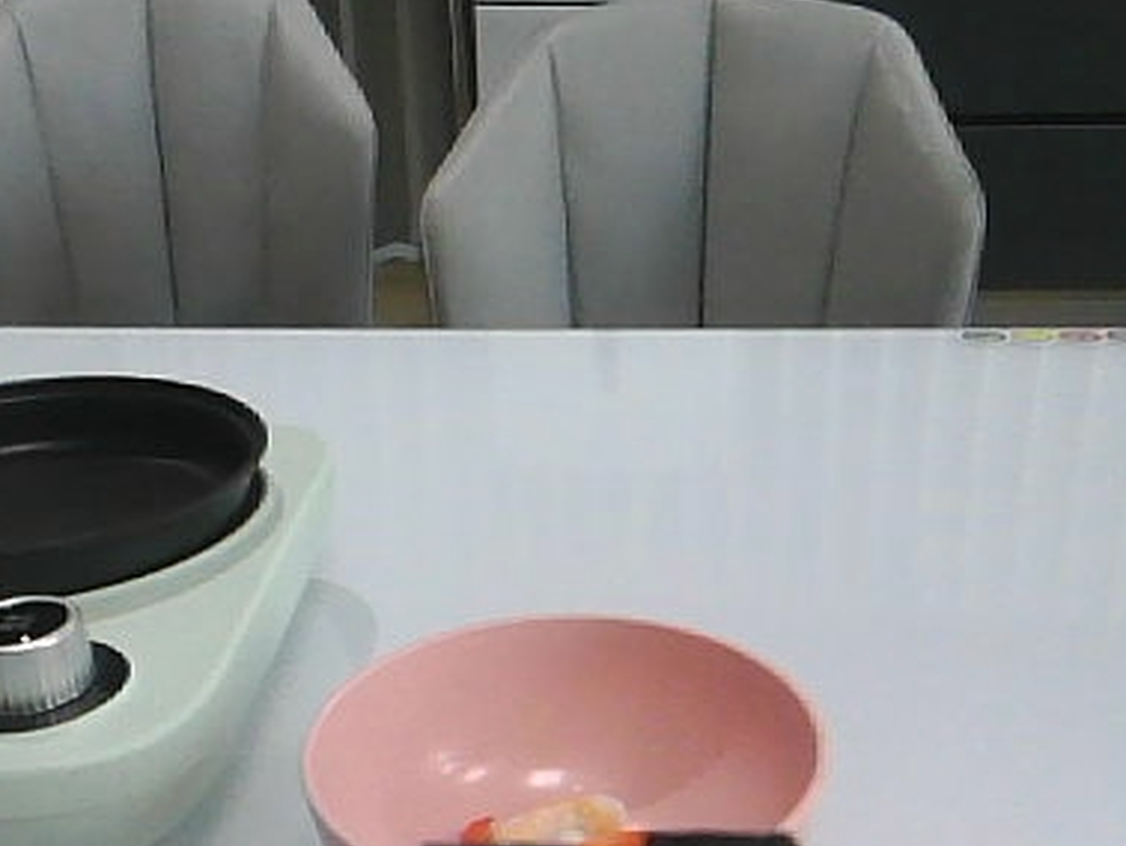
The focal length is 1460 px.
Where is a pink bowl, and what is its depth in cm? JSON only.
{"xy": [570, 734], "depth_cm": 42.3}
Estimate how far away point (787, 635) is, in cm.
54.2
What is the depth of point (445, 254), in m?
1.266
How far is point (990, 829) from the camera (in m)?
0.431
